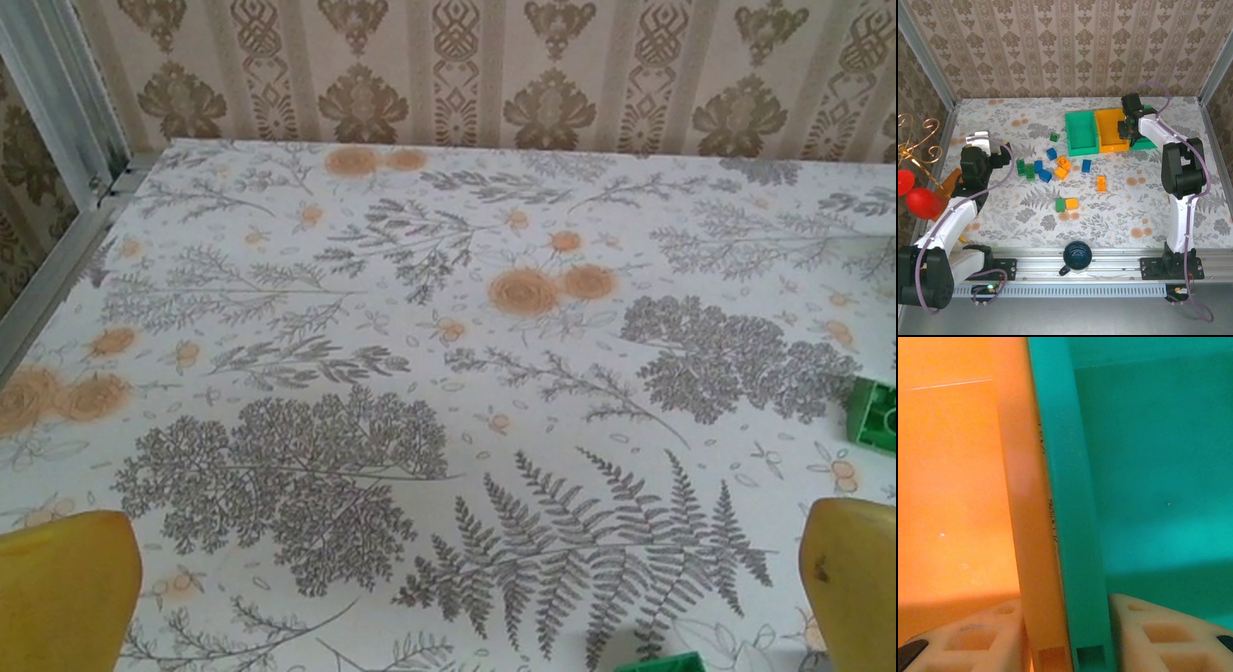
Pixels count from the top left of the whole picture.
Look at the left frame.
teleop check: sideways distance from claw to the green lego located at [895, 416]? 8.3 inches right
Could you estimate how far the green lego located at [895, 416] is from the camera? about 12.6 inches
